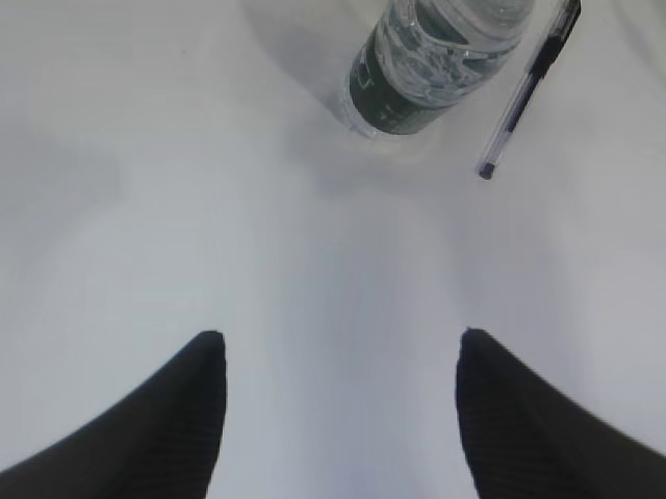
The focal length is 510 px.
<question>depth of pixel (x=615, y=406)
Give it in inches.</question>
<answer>14.1</answer>
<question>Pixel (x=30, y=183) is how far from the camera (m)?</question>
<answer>0.293</answer>
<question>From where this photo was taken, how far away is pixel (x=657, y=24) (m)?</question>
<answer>0.391</answer>
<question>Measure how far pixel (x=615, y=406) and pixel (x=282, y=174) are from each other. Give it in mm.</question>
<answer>279</answer>
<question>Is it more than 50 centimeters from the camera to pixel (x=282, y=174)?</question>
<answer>No.</answer>
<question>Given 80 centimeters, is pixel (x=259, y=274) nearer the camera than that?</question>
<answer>Yes.</answer>
